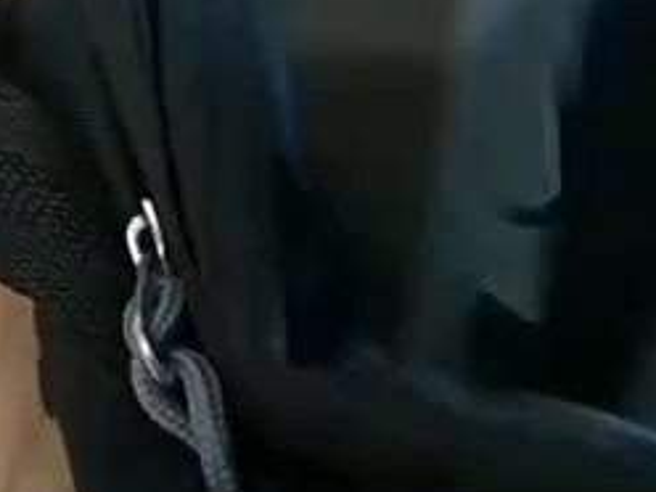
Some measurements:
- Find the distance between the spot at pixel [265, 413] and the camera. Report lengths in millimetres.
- Approximately 87 mm.
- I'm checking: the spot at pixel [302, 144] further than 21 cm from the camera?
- No.
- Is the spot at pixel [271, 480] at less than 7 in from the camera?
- Yes.
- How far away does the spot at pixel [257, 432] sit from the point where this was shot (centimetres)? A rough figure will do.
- Approximately 9 cm.
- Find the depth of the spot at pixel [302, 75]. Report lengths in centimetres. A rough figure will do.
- Approximately 8 cm.
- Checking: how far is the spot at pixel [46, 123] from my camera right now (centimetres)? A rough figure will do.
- Approximately 10 cm.
